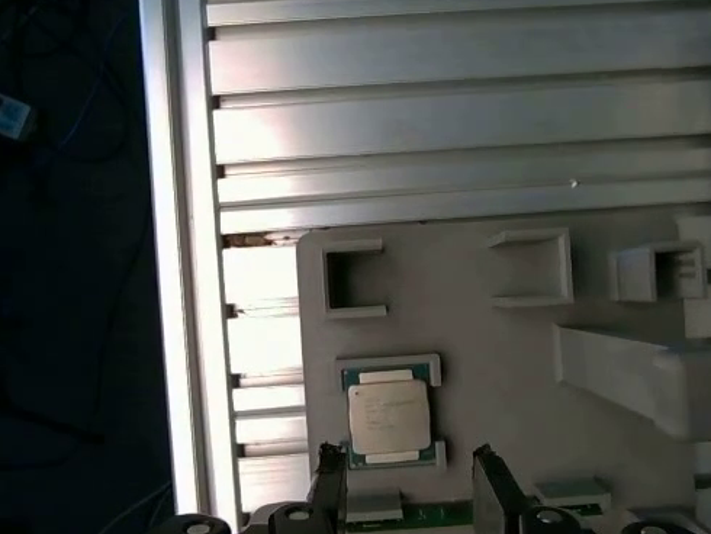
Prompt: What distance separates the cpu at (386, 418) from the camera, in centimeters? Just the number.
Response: 30.4

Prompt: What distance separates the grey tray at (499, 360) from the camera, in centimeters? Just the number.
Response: 31.8

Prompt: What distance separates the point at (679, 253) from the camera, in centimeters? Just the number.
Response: 29.1

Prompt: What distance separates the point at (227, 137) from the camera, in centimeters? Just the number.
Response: 33.3

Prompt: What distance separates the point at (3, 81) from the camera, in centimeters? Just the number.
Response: 119.5

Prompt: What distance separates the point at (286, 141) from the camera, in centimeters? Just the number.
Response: 33.1

